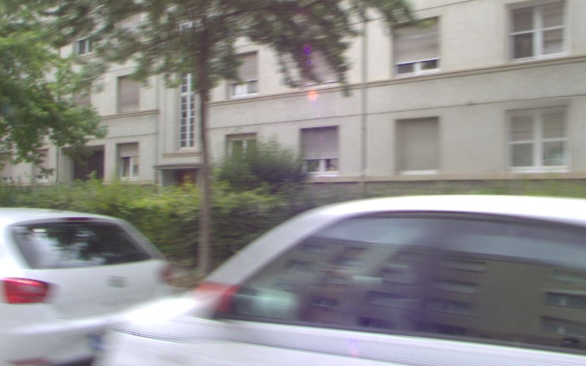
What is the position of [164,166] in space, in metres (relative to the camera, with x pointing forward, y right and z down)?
(21.94, -5.34, -0.67)

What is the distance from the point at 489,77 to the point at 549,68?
1617mm

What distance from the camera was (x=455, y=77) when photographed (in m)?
15.0

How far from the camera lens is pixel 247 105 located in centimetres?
1971

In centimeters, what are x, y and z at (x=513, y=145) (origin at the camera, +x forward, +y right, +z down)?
(1412, 628, -102)

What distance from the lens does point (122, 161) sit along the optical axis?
24440 mm

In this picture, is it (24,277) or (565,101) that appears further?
(565,101)

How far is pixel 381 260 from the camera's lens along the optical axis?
3220 mm

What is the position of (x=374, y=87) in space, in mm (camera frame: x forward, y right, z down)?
(16528, 2680, -2994)

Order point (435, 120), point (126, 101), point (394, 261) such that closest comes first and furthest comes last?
point (394, 261) → point (435, 120) → point (126, 101)

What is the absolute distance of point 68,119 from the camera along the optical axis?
1690 cm

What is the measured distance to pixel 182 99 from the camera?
22540 millimetres

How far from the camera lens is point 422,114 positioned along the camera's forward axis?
51.1 feet

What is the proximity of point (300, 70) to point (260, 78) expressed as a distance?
10.9 meters

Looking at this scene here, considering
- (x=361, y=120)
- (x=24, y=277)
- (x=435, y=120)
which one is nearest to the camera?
(x=24, y=277)

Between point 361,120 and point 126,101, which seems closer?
point 361,120

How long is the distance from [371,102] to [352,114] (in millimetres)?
775

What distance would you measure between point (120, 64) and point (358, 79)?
28.9ft

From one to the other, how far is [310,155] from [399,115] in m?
3.16

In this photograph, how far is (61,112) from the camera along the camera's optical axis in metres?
17.0

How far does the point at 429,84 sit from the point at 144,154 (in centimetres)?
1334

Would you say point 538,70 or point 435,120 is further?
point 435,120

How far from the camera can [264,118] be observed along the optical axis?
19228 mm
